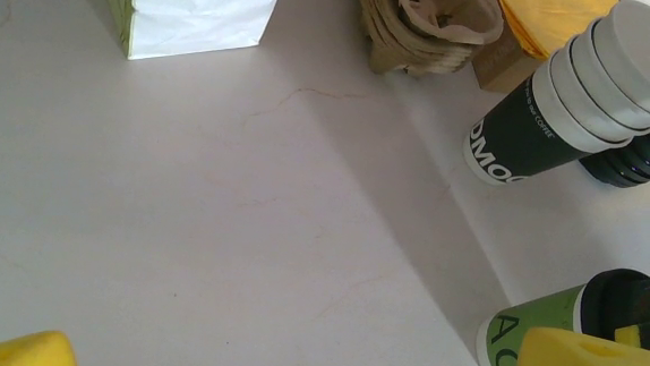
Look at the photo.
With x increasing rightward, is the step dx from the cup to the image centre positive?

No

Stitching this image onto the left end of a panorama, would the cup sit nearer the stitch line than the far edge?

Yes

